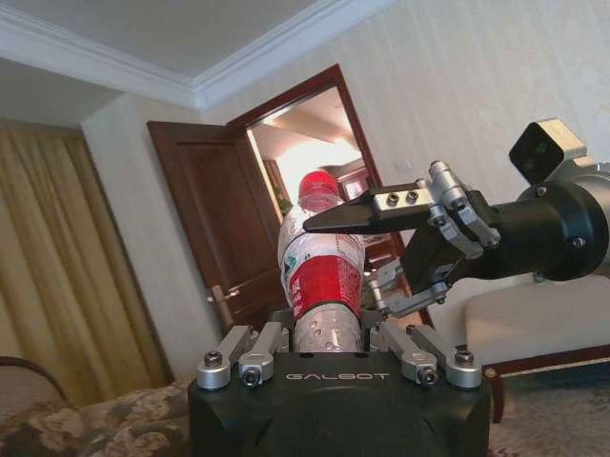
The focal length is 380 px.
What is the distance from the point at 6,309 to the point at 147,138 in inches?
47.60

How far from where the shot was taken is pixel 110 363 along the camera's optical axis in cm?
245.8

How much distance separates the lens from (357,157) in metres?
2.59

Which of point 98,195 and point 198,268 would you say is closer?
point 198,268

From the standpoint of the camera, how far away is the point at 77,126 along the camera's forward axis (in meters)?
2.39

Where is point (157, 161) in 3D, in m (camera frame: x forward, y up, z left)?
(2.191, 0.421, 0.877)

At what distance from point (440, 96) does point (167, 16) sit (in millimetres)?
1623

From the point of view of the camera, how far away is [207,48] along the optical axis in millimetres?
2464

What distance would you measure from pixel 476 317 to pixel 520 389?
396mm

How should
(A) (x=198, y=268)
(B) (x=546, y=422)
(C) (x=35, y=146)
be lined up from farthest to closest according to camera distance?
(C) (x=35, y=146) > (A) (x=198, y=268) > (B) (x=546, y=422)

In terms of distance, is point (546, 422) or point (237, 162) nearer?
point (546, 422)

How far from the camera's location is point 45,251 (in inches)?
90.28

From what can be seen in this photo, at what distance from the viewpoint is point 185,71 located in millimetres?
2672

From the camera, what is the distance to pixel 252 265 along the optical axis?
7.994 ft

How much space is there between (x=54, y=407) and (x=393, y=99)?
2.29 m

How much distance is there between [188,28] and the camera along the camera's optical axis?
2.20 m

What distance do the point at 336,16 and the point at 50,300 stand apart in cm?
251.3

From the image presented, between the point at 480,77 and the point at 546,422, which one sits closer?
the point at 546,422

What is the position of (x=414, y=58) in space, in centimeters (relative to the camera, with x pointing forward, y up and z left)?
(226.1, 105.9, -64.7)

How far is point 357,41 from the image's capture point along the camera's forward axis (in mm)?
2372

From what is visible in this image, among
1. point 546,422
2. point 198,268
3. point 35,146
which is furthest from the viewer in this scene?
point 35,146

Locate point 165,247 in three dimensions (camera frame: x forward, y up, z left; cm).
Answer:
(222.6, -8.3, 84.4)

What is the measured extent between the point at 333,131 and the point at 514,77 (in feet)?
3.70
